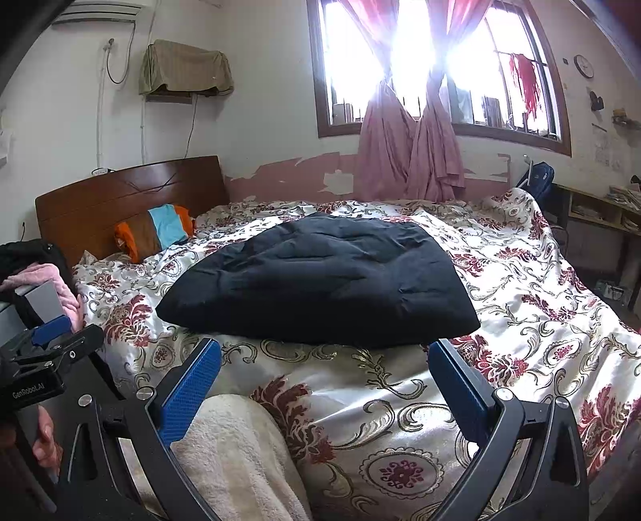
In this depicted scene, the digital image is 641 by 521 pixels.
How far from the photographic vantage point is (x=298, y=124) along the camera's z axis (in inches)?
58.75

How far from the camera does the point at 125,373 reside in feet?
1.034

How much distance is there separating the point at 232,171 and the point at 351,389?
194.6 centimetres

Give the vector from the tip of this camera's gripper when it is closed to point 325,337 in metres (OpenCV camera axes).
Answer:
(-0.002, 0.054, 0.199)

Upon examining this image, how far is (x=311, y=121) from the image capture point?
145.9 centimetres

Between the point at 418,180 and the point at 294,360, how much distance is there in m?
1.303

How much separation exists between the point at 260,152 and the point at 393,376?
1.808m

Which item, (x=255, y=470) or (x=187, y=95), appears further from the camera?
(x=187, y=95)

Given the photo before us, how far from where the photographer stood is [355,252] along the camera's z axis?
0.374 meters

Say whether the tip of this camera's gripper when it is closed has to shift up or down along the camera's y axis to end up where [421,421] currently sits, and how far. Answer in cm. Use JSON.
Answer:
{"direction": "down", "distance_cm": 11.9}

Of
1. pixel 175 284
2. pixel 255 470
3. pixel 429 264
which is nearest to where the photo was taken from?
pixel 255 470

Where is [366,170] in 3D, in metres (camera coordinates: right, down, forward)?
(0.253, -0.626, 1.427)

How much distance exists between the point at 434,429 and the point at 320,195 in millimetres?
1605

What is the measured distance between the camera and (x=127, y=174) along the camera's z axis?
97.5 centimetres

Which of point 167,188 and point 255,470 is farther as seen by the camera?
point 167,188

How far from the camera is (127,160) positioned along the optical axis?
1021 mm

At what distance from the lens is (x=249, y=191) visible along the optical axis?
179.9 centimetres

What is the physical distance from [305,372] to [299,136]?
1.636 meters

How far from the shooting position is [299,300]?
0.336 m

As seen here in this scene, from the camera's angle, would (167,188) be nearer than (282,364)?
No

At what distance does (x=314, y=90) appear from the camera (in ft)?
4.472

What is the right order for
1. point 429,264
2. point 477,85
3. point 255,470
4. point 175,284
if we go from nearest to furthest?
1. point 255,470
2. point 429,264
3. point 175,284
4. point 477,85

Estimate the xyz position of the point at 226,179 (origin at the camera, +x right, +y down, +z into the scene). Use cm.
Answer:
(-81.6, -75.2, 181.9)

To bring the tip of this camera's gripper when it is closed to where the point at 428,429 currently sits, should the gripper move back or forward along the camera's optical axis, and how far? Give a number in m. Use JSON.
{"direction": "forward", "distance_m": 0.065}

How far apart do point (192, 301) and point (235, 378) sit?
5.99 inches

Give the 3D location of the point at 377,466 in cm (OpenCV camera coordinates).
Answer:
(5.1, 19.0, 17.8)

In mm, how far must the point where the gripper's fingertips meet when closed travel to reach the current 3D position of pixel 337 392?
167
